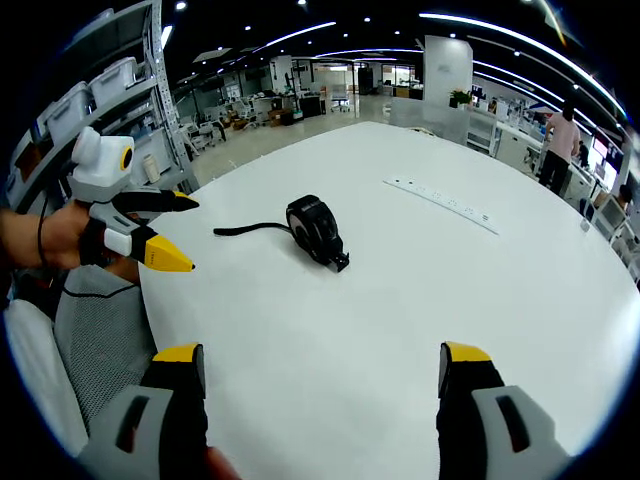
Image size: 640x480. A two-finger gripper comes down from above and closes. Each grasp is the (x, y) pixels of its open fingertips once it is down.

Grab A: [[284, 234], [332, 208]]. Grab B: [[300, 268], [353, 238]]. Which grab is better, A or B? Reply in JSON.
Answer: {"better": "A", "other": "misses"}

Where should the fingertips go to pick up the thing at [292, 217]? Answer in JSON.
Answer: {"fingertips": [[286, 236], [337, 212]]}

